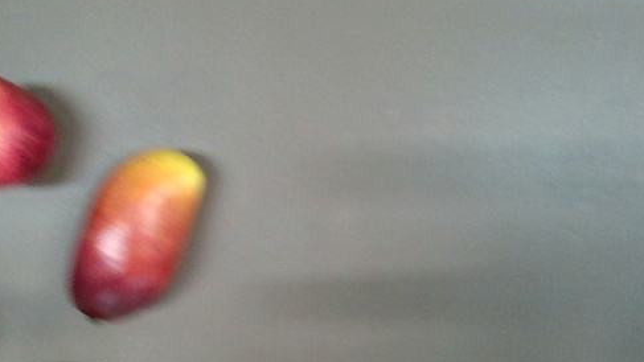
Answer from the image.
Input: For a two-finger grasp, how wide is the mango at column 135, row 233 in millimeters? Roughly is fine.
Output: 65
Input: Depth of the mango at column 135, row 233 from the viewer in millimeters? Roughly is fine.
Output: 308
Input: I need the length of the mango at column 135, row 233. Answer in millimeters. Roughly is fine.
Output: 114
